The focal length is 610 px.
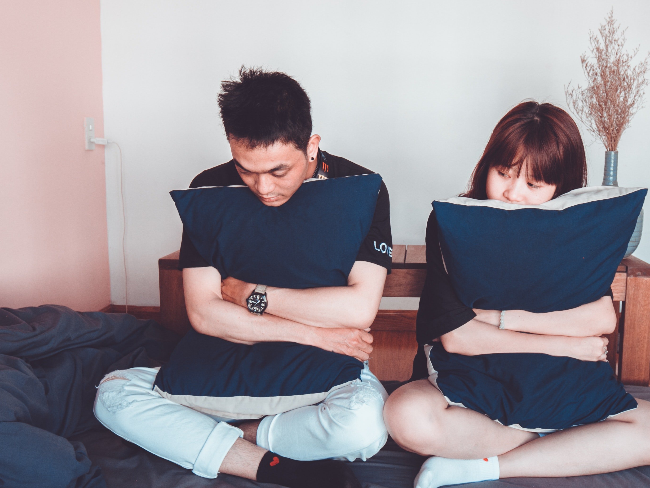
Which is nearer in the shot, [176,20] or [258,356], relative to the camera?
[258,356]

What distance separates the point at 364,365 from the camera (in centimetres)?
157

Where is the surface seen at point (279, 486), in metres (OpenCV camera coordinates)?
(-0.10, 0.54, 1.36)

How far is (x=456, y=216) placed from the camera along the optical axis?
1361 millimetres

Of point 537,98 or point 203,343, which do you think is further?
point 537,98

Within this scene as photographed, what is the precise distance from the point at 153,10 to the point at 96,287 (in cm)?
140

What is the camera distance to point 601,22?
9.42ft

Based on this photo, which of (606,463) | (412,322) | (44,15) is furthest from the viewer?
(412,322)

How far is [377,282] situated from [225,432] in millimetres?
504

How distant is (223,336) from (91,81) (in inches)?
79.7

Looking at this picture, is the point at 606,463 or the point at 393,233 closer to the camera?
the point at 606,463

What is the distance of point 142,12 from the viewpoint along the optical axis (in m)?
3.11

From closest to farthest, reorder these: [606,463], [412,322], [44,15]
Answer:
1. [606,463]
2. [44,15]
3. [412,322]

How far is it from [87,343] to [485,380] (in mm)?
1175

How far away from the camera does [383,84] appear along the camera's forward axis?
3.01 metres

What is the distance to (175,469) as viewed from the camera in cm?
144

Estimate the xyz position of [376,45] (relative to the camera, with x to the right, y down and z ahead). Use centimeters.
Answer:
(26, -98, 299)

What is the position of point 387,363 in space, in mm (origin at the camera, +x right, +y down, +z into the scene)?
(276, 525, 2645)

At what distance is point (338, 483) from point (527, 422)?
17.4 inches

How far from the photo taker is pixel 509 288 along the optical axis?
1364mm

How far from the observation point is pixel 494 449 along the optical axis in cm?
138

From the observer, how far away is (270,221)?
4.83 ft

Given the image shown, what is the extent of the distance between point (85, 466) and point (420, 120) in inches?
88.4
